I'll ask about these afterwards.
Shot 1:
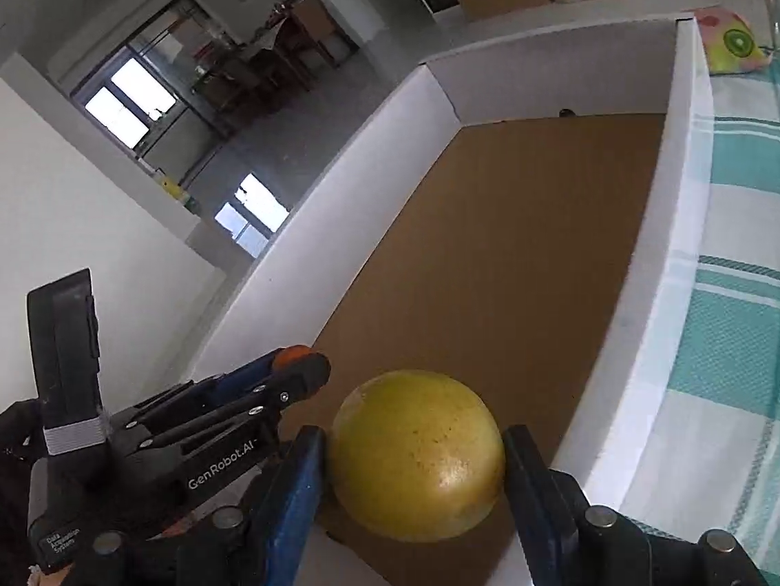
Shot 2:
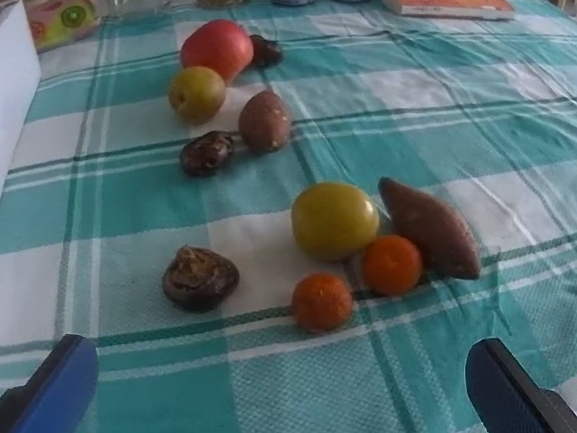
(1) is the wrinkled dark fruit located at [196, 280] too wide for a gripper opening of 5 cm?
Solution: no
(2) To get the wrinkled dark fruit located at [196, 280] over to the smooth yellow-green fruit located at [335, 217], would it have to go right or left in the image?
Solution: right
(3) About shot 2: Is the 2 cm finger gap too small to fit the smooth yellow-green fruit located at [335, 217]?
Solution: yes
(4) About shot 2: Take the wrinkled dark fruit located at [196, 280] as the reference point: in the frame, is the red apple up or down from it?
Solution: up
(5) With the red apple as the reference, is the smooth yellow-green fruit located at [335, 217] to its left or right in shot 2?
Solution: right
